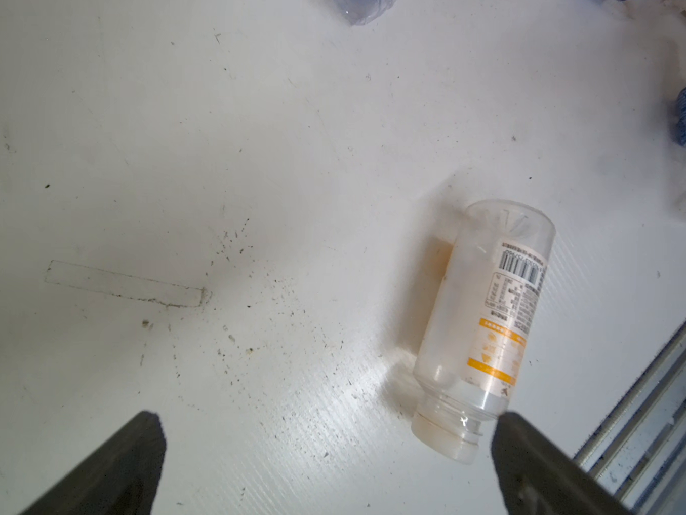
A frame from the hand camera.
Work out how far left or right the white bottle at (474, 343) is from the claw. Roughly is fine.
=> Right: 3 inches.
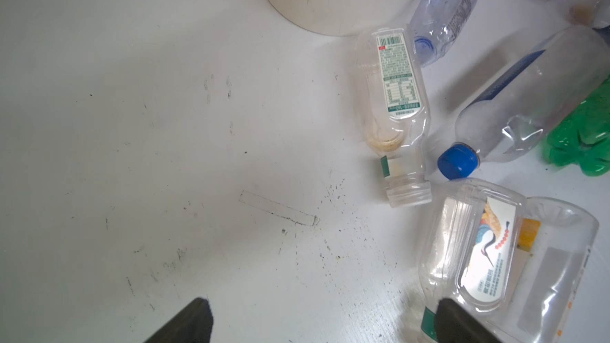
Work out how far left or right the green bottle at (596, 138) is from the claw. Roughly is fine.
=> Right: 10 inches.
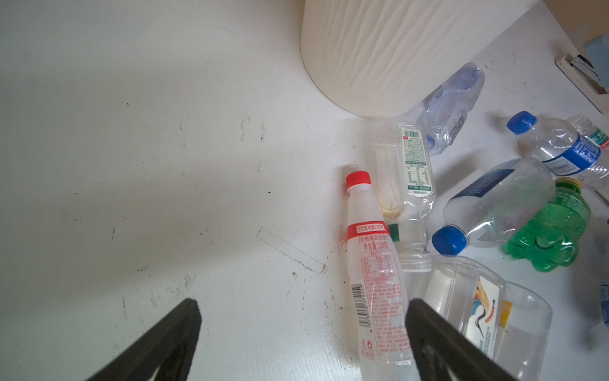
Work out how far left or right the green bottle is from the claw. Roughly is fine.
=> Right: 12 inches.
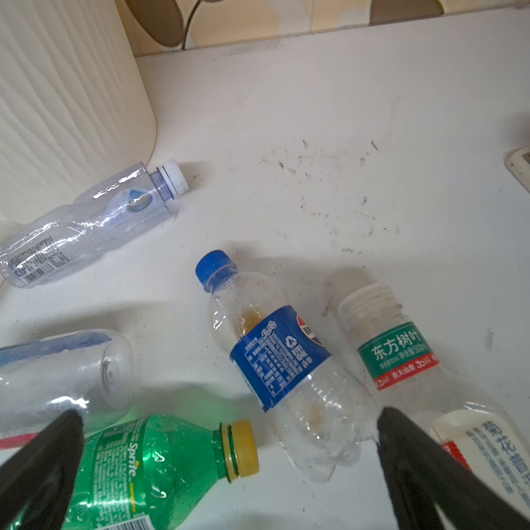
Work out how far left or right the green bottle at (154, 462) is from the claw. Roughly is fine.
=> Left: 2 inches.
